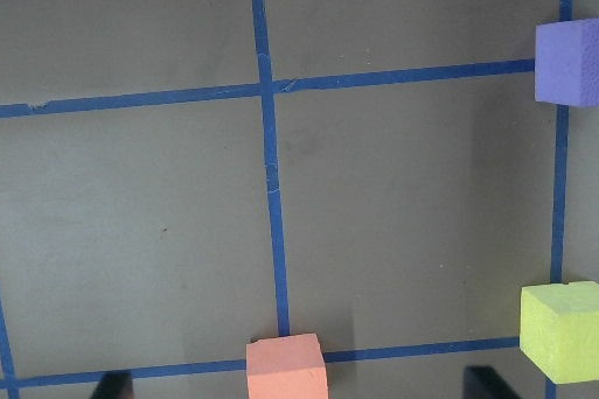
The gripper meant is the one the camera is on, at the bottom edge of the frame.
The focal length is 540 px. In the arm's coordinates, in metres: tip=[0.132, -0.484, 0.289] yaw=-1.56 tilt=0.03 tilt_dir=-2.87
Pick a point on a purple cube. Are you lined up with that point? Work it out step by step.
Purple cube: pixel (580, 54)
Going straight down, the gripper lands at: (266, 204)
Offset right in the image: about 0.214 m
Offset up in the image: about 0.112 m
Image right, in the arm's axes = (cos(yaw), sin(yaw)) = (cos(-1.56), sin(-1.56)) = (0.011, -1.000)
Image up, in the arm's axes = (-sin(yaw), cos(yaw)) = (1.000, 0.011)
Move = offset right * image right + offset up * image up = 0.214 * (0.011, -1.000) + 0.112 * (1.000, 0.011) = (0.114, -0.213) m
Target = tip + move = (0.132, -0.484) + (0.114, -0.213) = (0.246, -0.697) m
Distance to move = sqrt(0.114^2 + (-0.213)^2) = 0.242 m
Lined up (within 0.02 m)? 0.242 >= 0.02, so no
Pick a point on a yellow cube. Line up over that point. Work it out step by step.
Yellow cube: pixel (572, 324)
Going straight down, the gripper lands at: (266, 204)
Offset right in the image: about 0.230 m
Offset up in the image: about -0.088 m
Image right, in the arm's axes = (cos(yaw), sin(yaw)) = (cos(-1.56), sin(-1.56)) = (0.011, -1.000)
Image up, in the arm's axes = (-sin(yaw), cos(yaw)) = (1.000, 0.011)
Move = offset right * image right + offset up * image up = 0.230 * (0.011, -1.000) + (-0.088) * (1.000, 0.011) = (-0.085, -0.231) m
Target = tip + move = (0.132, -0.484) + (-0.085, -0.231) = (0.047, -0.715) m
Distance to move = sqrt((-0.085)^2 + (-0.231)^2) = 0.246 m
Lined up before moving (within 0.02 m)? 0.246 >= 0.02, so no
